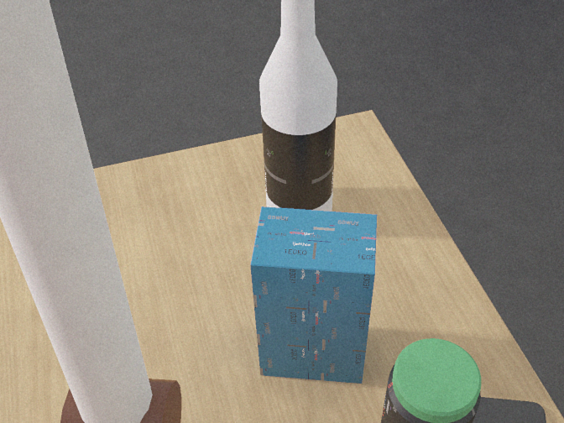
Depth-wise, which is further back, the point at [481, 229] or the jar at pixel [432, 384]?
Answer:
The point at [481, 229]
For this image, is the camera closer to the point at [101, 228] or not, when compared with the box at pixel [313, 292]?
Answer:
Yes
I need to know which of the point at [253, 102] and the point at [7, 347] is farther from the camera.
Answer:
The point at [253, 102]
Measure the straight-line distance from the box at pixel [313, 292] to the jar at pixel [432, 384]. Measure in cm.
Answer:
12.3 cm
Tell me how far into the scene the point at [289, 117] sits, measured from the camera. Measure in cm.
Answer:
66.8 cm
